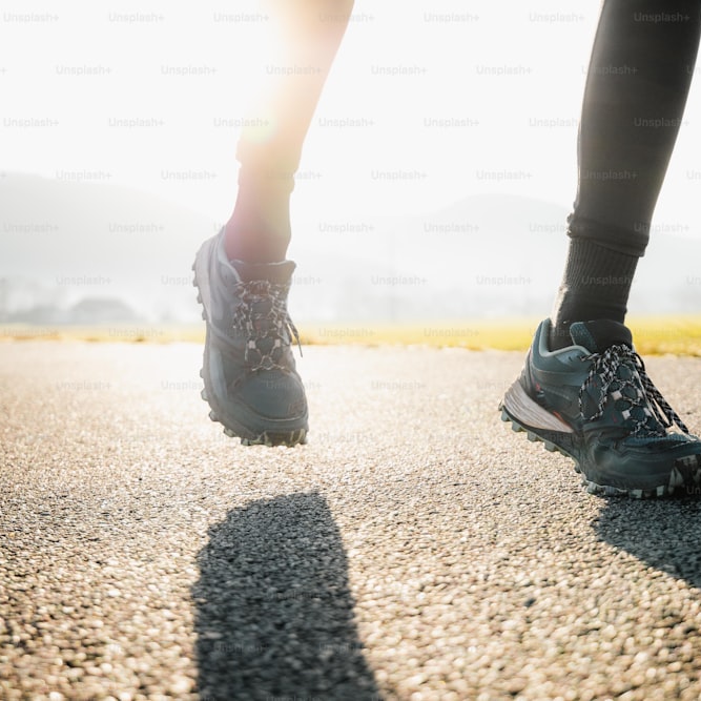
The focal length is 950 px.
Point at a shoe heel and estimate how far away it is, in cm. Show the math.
Pixel: (531, 411)
Edge pixels: (506, 394), (571, 432)
Size in the image = sqrt((571 - 506)^2 + (432 - 394)^2) = 75 px
Real size ≈ 8.1 cm
Distance = focal length * real size / size in the image = 950 * 8.1 / 75 = 102.6 cm
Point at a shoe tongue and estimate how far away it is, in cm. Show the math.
Pixel: (600, 334)
Edge pixels: (571, 334), (632, 335)
Size in the image = sqrt((632 - 571)^2 + (335 - 334)^2) = 61 px
Real size ≈ 6.3 cm
Distance = focal length * real size / size in the image = 950 * 6.3 / 61 = 98.1 cm
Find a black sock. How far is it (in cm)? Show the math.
Pixel: (591, 288)
Edge pixels: (552, 349), (615, 251)
Size in the image = sqrt((615 - 552)^2 + (349 - 251)^2) = 117 px
Real size ≈ 12.3 cm
Distance = focal length * real size / size in the image = 950 * 12.3 / 117 = 99.9 cm
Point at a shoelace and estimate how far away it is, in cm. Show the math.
Pixel: (638, 398)
Edge pixels: (590, 354), (688, 433)
Size in the image = sqrt((688 - 590)^2 + (433 - 354)^2) = 126 px
Real size ≈ 12.7 cm
Distance = focal length * real size / size in the image = 950 * 12.7 / 126 = 95.8 cm
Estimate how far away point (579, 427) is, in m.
0.960
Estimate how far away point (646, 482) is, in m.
0.883
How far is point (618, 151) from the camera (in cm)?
101.3
